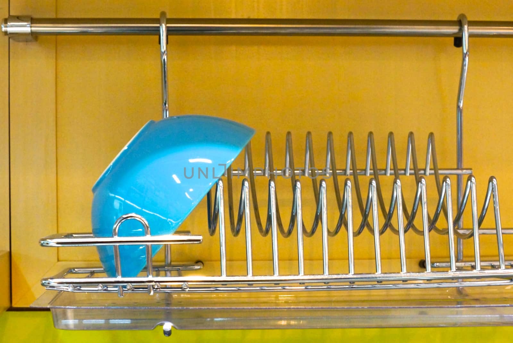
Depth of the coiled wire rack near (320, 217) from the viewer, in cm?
approximately 63.6 centimetres
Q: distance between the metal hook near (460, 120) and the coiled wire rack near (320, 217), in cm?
approximately 20.8 centimetres
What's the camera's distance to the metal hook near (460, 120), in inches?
approximately 28.6 inches
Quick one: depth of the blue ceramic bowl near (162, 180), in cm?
approximately 55.2 centimetres
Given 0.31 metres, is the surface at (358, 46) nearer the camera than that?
no
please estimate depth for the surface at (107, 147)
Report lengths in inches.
approximately 29.5 inches
